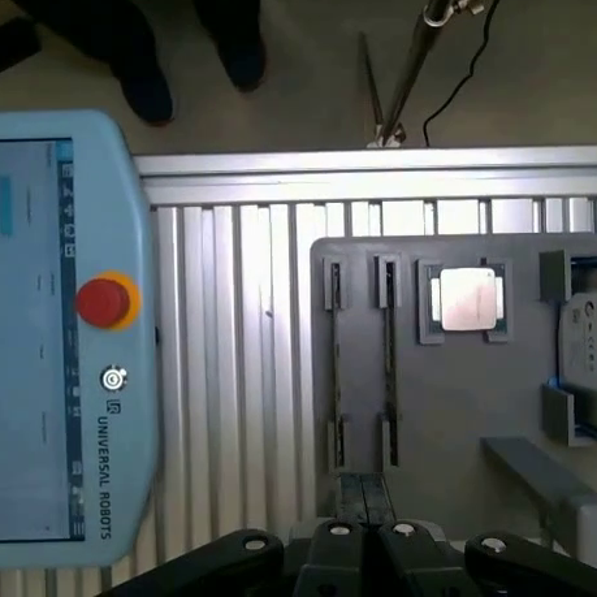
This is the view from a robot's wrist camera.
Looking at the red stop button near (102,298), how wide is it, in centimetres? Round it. about 3 cm
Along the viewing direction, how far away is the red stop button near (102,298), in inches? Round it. about 12 in
